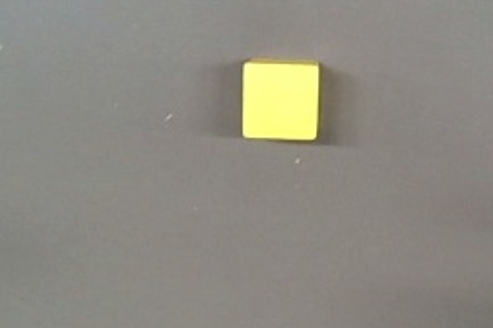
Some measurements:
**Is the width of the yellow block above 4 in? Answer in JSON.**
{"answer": false}

